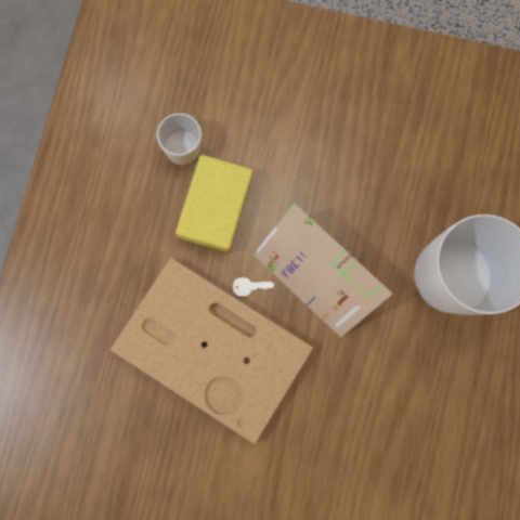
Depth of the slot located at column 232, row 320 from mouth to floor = 0.013 metres
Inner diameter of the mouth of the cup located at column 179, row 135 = 0.052 metres
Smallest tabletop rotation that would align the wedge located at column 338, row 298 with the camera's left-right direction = 43°
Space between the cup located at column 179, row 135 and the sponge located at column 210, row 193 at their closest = 0.008 metres
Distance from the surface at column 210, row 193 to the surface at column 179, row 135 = 0.101 metres
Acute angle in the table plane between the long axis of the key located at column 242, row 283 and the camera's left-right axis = 3°
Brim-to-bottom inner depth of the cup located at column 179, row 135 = 0.046 metres
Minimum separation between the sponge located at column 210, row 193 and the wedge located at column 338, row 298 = 0.030 metres
